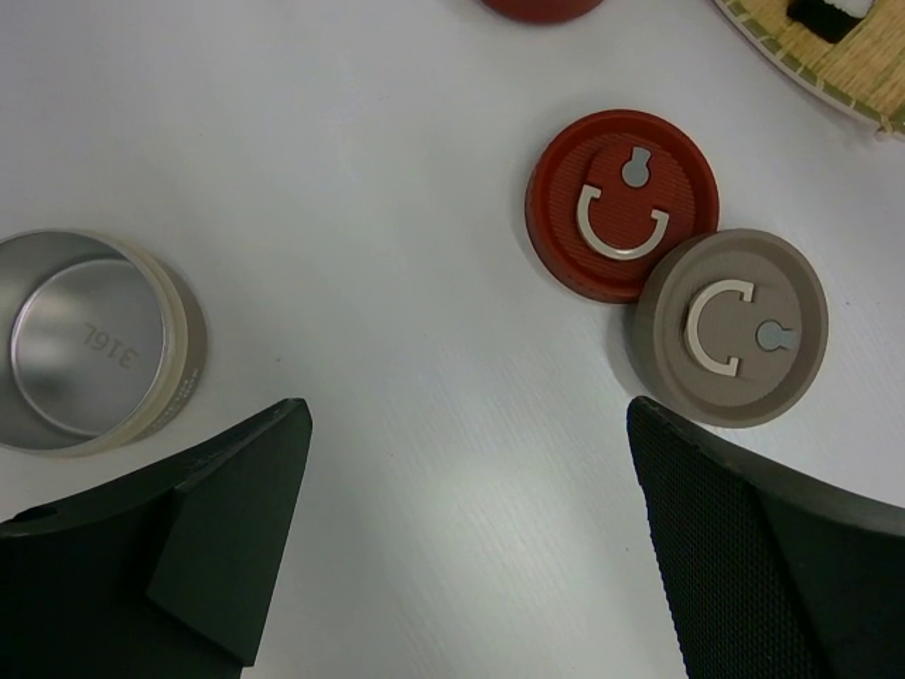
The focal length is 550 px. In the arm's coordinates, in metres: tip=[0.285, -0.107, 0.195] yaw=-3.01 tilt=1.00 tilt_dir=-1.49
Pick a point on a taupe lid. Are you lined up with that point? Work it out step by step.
Taupe lid: pixel (730, 317)
Where the gripper would land if lowered vertically: (446, 412)
Gap right in the picture ≈ 0.161 m
Gap up in the picture ≈ 0.053 m
Picture right, in the arm's axes = (cos(yaw), sin(yaw)) = (cos(-3.01), sin(-3.01)) = (-0.991, -0.131)
Picture up, in the arm's axes = (-sin(yaw), cos(yaw)) = (0.131, -0.991)
Move = gap right × picture right + gap up × picture up = 0.161 × (-0.991, -0.131) + 0.053 × (0.131, -0.991) = (-0.153, -0.074) m
Goal = tip + move = (0.285, -0.107) + (-0.153, -0.074) = (0.132, -0.181) m
Distance to move = √((-0.153)² + (-0.074)²) = 0.170 m
Lined up (within 0.02 m)? 0.170 ≥ 0.02, so no
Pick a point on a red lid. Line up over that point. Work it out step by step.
Red lid: pixel (624, 187)
Where the gripper would land if lowered vertically: (446, 412)
Gap right in the picture ≈ 0.106 m
Gap up in the picture ≈ 0.133 m
Picture right, in the arm's axes = (cos(yaw), sin(yaw)) = (cos(-3.01), sin(-3.01)) = (-0.991, -0.131)
Picture up, in the arm's axes = (-sin(yaw), cos(yaw)) = (0.131, -0.991)
Move = gap right × picture right + gap up × picture up = 0.106 × (-0.991, -0.131) + 0.133 × (0.131, -0.991) = (-0.088, -0.146) m
Goal = tip + move = (0.285, -0.107) + (-0.088, -0.146) = (0.197, -0.253) m
Distance to move = √((-0.088)² + (-0.146)²) = 0.170 m
Already lined up (within 0.02 m)? 0.170 ≥ 0.02, so no
